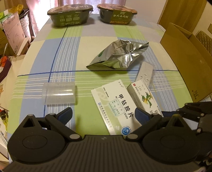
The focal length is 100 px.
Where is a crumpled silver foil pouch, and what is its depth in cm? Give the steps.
Pixel: (119, 55)
Edges: (109, 45), (128, 67)
Apparent span = √((128 - 109)² + (67 - 45)²) = 29 px
Actual span ≈ 7.2 cm
Distance from the camera = focal length × actual span / apparent span = 100 × 7.2 / 29 = 24.8 cm
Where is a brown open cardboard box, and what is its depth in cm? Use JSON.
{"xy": [185, 63], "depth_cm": 27.8}
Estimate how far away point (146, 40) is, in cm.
39.4
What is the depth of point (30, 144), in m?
0.043
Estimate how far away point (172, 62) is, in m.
0.343
